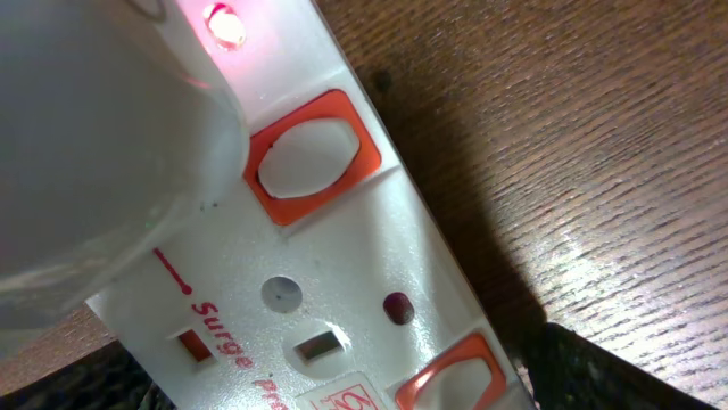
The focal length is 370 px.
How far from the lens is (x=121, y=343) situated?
0.075 m

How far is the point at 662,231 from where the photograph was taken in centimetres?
8.7

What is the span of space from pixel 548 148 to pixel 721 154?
0.039 metres

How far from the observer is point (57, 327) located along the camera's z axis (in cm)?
10.3

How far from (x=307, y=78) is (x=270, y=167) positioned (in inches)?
0.63

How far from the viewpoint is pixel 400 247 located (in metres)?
0.066

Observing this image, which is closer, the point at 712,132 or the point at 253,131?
the point at 253,131

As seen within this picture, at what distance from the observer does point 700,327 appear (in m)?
0.094

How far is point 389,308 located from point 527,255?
0.043 meters

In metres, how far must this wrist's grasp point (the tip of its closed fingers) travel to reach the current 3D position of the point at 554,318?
0.051

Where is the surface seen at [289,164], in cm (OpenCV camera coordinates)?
(-1.2, -0.7, 6.1)

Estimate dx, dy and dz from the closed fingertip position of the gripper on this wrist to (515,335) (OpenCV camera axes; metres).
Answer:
(0.041, 0.000, 0.002)

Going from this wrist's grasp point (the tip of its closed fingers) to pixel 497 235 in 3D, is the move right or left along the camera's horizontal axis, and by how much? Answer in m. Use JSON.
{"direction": "right", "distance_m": 0.033}

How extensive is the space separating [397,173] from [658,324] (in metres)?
0.084

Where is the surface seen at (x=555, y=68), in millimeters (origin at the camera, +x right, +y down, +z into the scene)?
(42, -29, 78)

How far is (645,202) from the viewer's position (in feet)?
0.282

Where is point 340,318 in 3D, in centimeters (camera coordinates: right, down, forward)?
(-0.4, 2.1, 6.8)

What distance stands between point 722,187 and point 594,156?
0.102ft

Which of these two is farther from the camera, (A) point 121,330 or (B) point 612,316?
(B) point 612,316

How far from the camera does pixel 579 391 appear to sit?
0.251ft

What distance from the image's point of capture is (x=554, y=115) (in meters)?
0.081

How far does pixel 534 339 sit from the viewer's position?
0.097 m

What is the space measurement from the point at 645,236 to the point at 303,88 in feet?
0.285
